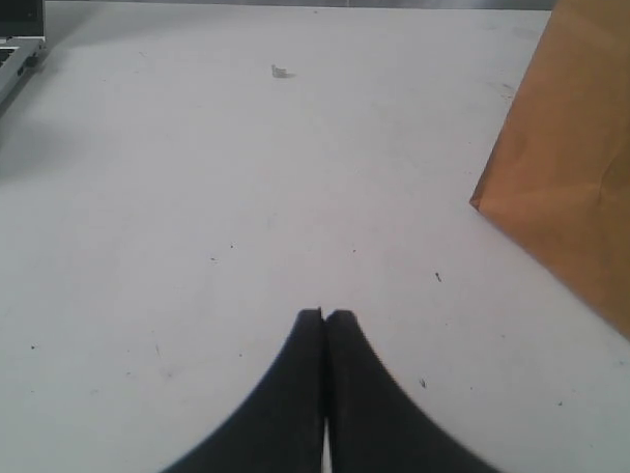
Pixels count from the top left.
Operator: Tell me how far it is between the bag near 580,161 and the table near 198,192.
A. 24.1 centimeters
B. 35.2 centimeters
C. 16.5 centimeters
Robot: A. 24.1 centimeters
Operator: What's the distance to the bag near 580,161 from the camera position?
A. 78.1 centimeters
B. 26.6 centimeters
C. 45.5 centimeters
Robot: B. 26.6 centimeters
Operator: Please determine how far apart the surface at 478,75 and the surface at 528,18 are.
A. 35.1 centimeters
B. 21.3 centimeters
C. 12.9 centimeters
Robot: B. 21.3 centimeters
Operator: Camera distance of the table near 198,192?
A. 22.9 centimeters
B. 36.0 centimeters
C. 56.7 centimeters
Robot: B. 36.0 centimeters
